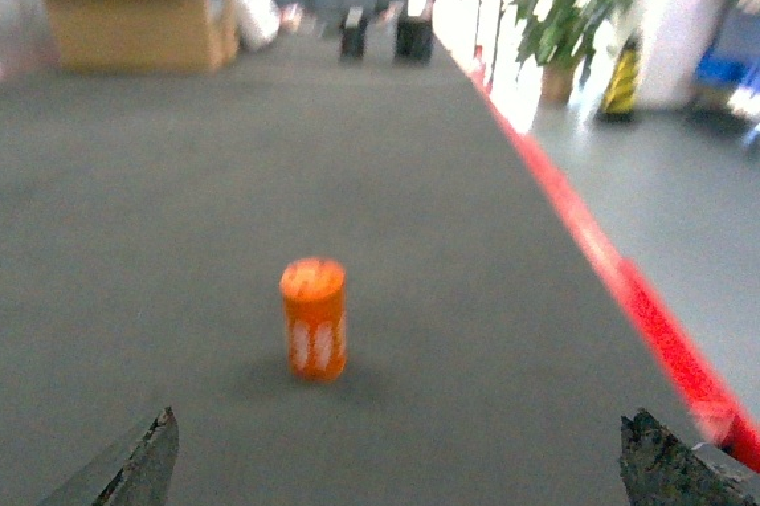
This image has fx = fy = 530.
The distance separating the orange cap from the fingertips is 264 mm.
